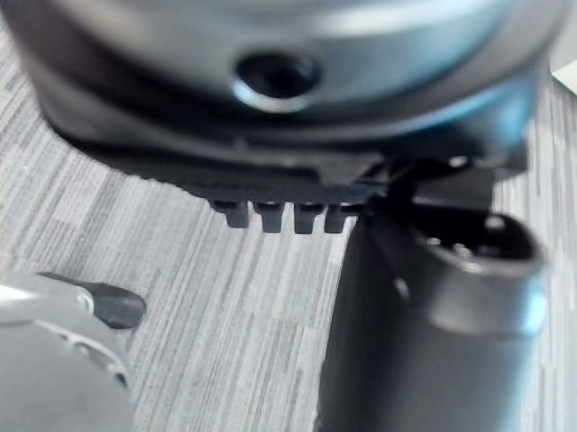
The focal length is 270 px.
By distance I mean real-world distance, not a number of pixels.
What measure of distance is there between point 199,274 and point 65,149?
33.3 centimetres

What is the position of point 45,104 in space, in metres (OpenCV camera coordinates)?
(-0.071, -0.036, 0.074)

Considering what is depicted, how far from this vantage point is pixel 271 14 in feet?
0.186

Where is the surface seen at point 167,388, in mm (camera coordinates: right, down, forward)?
(-253, 299, 519)

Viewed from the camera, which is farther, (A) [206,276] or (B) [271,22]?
(A) [206,276]

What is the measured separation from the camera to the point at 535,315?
0.126 feet

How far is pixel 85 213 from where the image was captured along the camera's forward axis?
495 millimetres

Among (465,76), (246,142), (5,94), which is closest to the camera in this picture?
(465,76)

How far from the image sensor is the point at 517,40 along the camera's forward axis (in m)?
0.062

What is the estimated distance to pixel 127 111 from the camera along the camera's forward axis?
6.8 centimetres

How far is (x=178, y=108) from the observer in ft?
0.221

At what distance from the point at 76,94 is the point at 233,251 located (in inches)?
20.40

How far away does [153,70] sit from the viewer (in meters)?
0.065

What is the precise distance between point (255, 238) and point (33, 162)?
41.7cm

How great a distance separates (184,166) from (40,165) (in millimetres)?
594

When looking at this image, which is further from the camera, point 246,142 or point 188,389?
point 188,389

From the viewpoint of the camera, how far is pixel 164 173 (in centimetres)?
8.2

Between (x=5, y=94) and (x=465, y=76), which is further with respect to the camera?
(x=5, y=94)

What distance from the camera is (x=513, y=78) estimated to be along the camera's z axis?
0.051m

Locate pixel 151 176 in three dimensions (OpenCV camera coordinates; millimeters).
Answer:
(-48, -18, 87)

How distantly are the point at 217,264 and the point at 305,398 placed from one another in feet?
1.190

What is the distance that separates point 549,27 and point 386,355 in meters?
0.105

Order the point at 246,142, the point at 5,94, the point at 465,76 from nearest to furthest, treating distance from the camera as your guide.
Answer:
the point at 465,76, the point at 246,142, the point at 5,94
